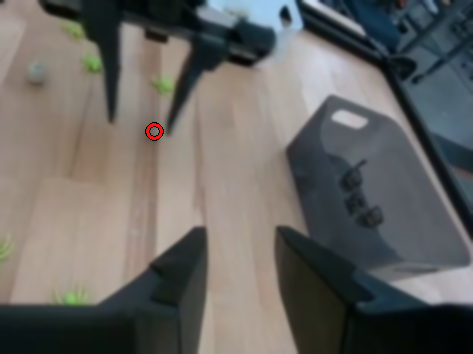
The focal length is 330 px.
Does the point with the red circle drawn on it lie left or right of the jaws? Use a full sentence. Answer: To reach the point with the red circle drawn on it, the hand has to go left.
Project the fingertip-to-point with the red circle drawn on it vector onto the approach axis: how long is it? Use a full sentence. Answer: In the pointing direction, the distance still to close between the jaws and the point with the red circle drawn on it is 23.0 cm.
